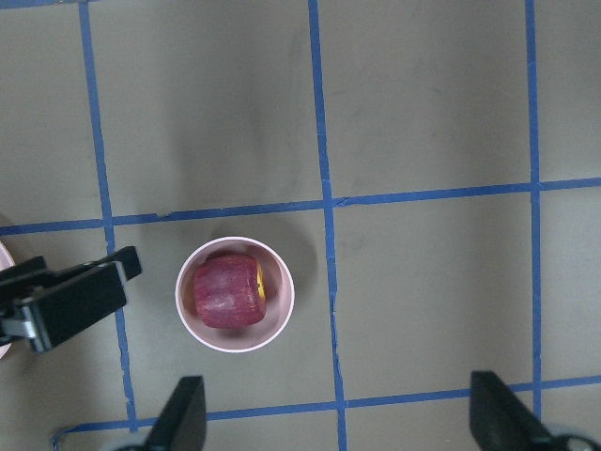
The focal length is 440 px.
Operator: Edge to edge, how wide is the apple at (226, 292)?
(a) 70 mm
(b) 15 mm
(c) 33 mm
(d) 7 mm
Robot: (a) 70 mm
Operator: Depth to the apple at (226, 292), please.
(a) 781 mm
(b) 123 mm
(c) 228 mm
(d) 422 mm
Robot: (d) 422 mm
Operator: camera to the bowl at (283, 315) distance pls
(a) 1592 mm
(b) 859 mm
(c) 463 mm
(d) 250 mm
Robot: (c) 463 mm
